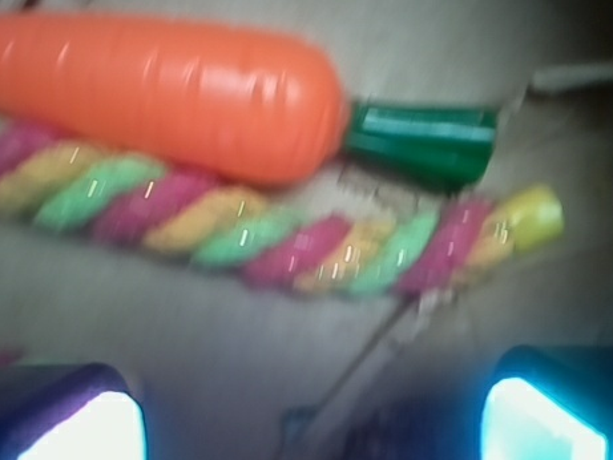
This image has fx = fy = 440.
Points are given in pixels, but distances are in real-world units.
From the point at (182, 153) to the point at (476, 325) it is 76 millimeters.
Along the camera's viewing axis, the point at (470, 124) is 88 millimeters out.
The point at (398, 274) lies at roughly 90 millimeters from the camera.
